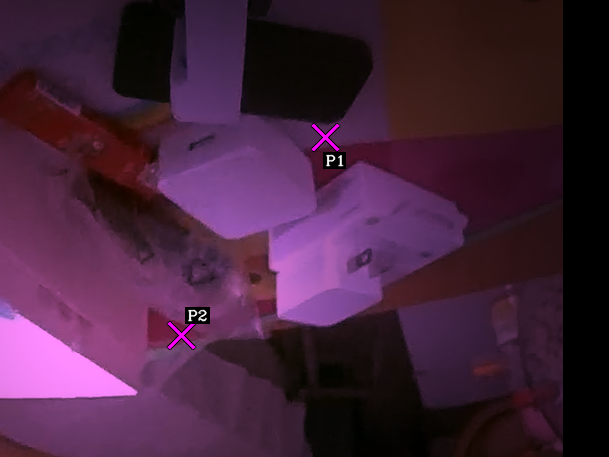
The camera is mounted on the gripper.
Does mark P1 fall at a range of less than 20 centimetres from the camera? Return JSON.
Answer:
{"answer": false}
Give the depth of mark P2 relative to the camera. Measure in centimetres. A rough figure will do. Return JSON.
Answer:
{"answer_cm": 44}
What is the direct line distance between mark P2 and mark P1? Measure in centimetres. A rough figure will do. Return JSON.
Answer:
{"answer_cm": 24}
